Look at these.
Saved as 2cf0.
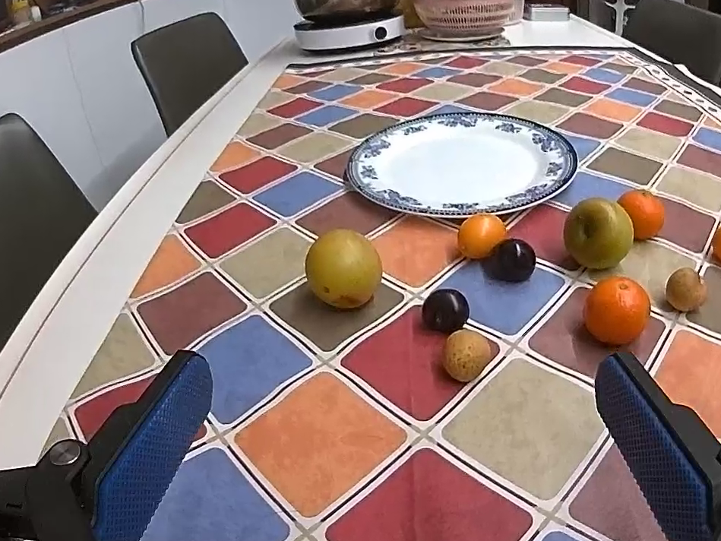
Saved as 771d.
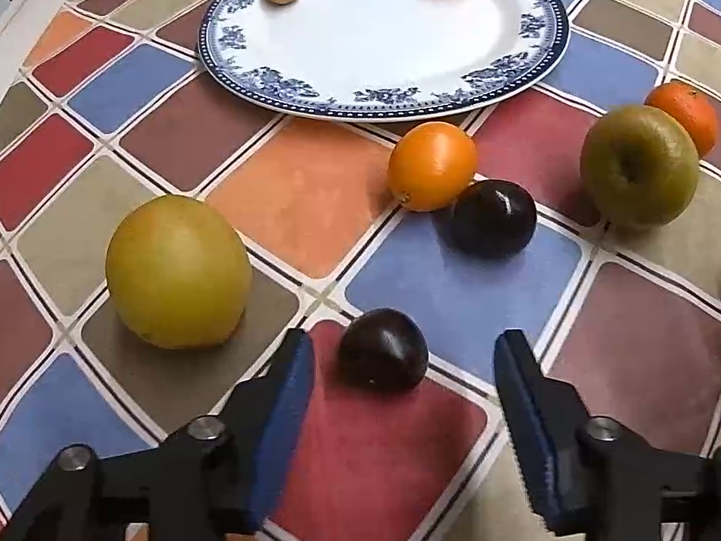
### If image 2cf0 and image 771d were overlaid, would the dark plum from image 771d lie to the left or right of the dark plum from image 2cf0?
left

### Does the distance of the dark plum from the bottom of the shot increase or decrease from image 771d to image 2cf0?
increase

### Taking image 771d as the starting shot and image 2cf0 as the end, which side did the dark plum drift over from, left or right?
left

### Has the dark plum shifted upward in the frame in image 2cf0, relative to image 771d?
yes

